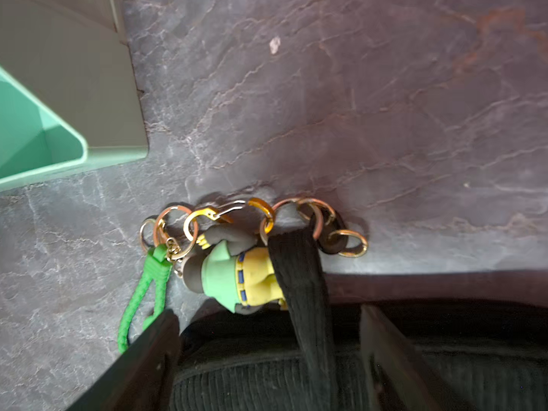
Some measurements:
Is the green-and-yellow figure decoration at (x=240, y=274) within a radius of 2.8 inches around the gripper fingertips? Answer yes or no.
Yes
